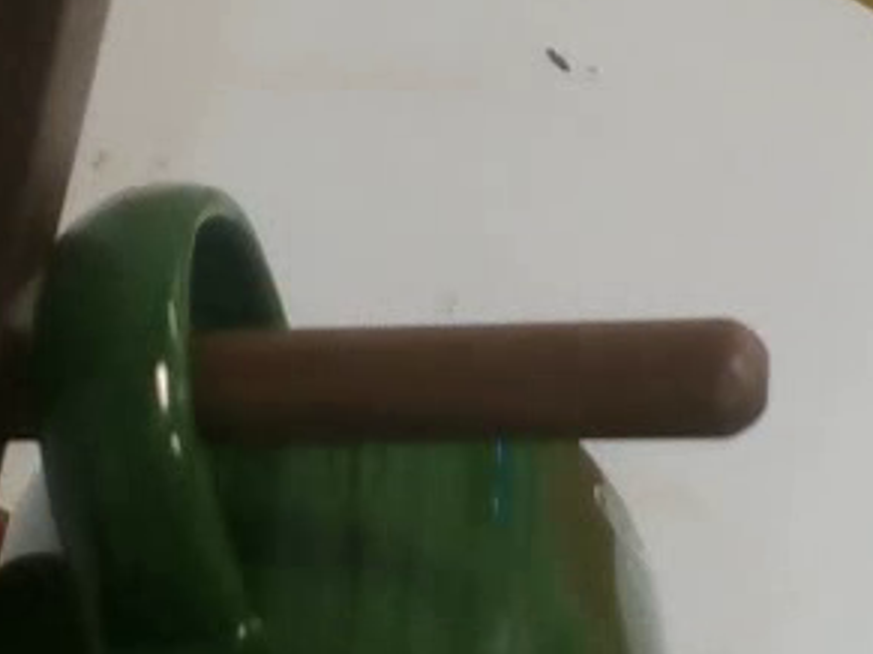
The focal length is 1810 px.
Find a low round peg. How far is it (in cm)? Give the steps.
Location: (493, 379)
Edge pixels: (196, 383), (769, 378)
Apparent size = sqrt((769 - 196)**2 + (383 - 378)**2) = 573 px
Real size ~ 4.5 cm
Depth = focal length * real size / apparent size = 1810 * 4.5 / 573 = 14.2 cm
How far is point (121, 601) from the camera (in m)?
0.14
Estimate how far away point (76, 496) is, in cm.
14.1
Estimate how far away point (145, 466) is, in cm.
13.9
